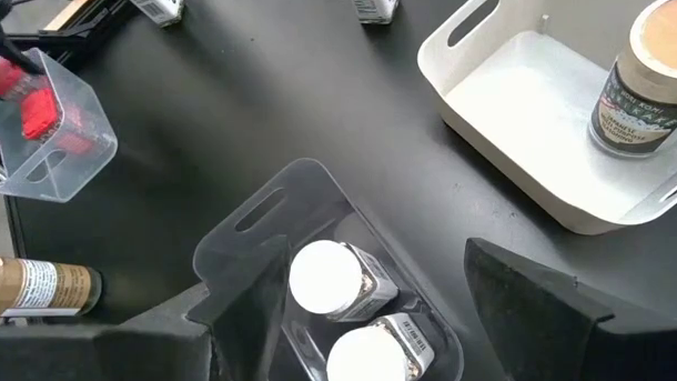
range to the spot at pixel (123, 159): 50 centimeters
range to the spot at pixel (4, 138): 51 centimeters
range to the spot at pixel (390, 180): 34 centimeters
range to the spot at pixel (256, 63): 46 centimeters
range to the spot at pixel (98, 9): 61 centimeters
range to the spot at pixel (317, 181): 31 centimeters
